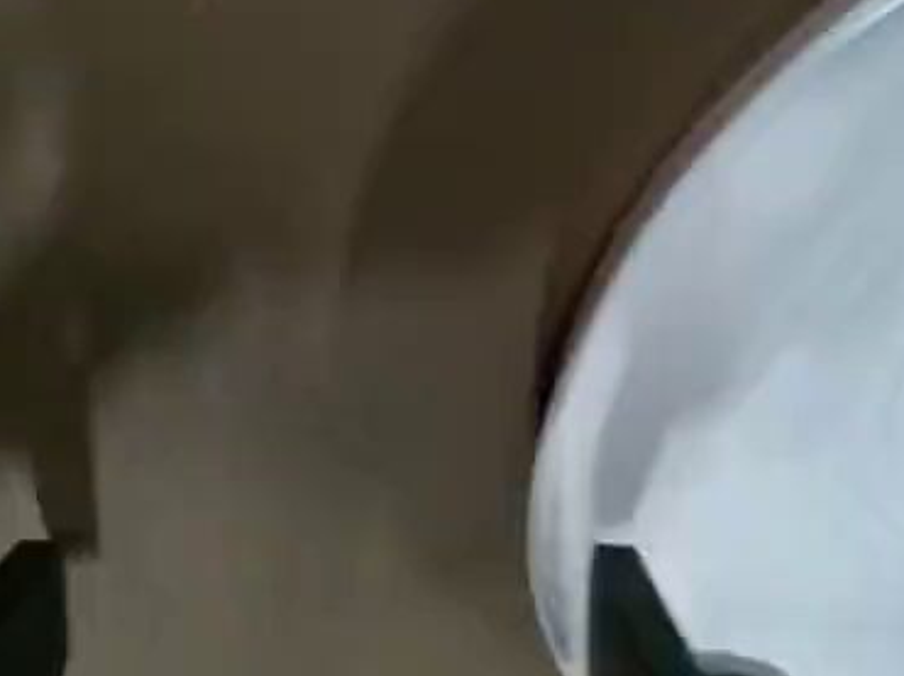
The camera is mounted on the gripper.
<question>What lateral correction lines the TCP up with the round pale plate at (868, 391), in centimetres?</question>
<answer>right 8 cm</answer>
